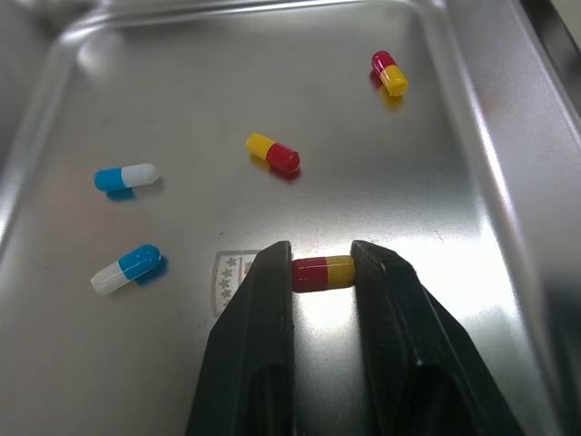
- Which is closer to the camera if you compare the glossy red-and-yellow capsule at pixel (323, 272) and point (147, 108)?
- The glossy red-and-yellow capsule at pixel (323, 272).
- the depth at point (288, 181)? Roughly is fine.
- 5 in.
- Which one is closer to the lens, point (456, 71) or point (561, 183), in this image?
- Point (561, 183).
